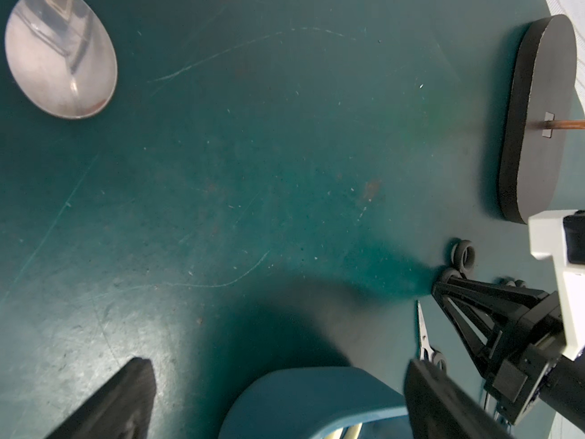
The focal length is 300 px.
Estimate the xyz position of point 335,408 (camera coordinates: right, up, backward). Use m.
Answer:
(0.022, -0.094, -0.164)

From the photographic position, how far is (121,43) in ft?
0.435

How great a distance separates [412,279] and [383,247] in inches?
2.21

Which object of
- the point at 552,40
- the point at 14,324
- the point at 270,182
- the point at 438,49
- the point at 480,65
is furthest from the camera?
the point at 552,40

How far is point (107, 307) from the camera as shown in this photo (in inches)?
5.83

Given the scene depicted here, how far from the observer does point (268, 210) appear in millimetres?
190

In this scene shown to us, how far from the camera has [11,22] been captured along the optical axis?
0.105m

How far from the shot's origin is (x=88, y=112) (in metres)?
0.117

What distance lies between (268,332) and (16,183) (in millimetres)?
155

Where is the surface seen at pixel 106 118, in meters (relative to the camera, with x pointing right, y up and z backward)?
(-0.086, 0.044, -0.135)

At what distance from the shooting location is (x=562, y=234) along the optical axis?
0.191 metres

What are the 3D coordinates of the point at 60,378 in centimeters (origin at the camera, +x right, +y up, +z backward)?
(-11.1, -7.1, -14.2)

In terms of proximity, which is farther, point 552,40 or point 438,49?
point 552,40

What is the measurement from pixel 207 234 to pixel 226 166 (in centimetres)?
3.8

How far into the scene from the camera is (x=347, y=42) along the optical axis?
203 millimetres

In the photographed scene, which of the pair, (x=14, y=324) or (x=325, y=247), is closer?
(x=14, y=324)

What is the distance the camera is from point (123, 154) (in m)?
0.141

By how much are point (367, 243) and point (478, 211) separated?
17.0cm

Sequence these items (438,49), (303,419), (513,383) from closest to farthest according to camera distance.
(303,419) → (513,383) → (438,49)

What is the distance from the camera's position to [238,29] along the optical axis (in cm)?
16.1

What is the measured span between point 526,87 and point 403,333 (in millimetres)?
269

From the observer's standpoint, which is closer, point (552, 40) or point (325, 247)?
point (325, 247)

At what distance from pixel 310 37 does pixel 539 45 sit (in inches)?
10.92
